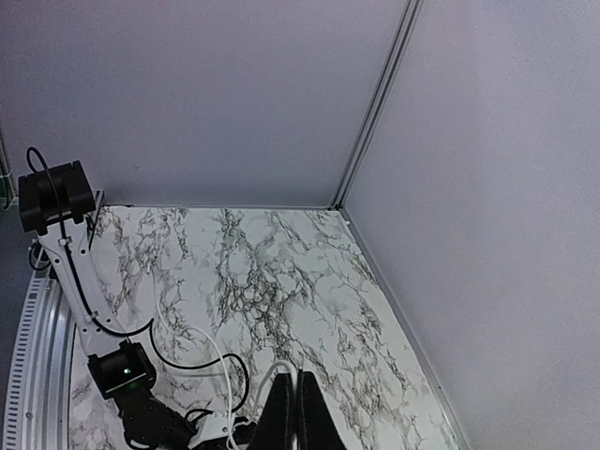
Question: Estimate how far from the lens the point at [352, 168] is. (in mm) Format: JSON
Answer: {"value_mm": 980}

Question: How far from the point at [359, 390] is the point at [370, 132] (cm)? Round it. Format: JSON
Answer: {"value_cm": 69}

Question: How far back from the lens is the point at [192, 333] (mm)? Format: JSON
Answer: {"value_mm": 575}

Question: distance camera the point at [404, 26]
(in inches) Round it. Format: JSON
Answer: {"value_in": 28}

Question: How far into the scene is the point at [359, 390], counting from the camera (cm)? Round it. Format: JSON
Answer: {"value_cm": 56}

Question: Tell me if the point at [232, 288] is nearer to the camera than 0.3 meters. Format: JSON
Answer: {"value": false}

